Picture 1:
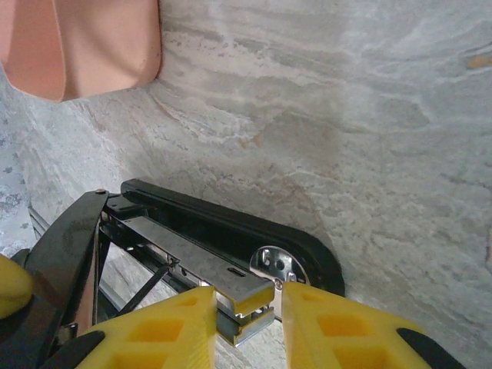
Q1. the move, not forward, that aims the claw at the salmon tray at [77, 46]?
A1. left: 0.063 metres / up: 0.071 metres

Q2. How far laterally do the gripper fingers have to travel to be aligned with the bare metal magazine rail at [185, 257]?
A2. left: 0.024 metres

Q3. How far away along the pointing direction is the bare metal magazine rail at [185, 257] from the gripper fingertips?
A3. 0.021 metres

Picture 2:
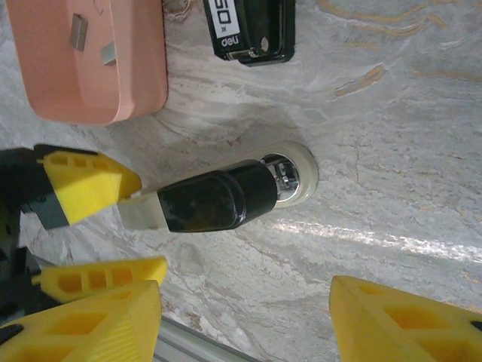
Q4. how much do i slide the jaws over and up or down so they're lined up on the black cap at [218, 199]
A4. left: 0.011 metres / up: 0.011 metres

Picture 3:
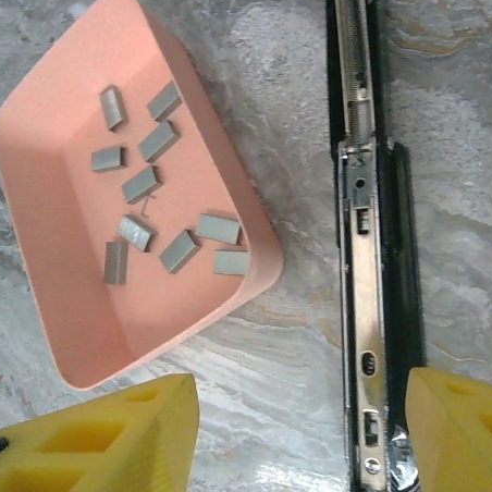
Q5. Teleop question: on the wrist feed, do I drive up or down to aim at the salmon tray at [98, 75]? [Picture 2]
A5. up

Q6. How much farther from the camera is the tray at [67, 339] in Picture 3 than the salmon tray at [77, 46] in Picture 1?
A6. 0.116 metres

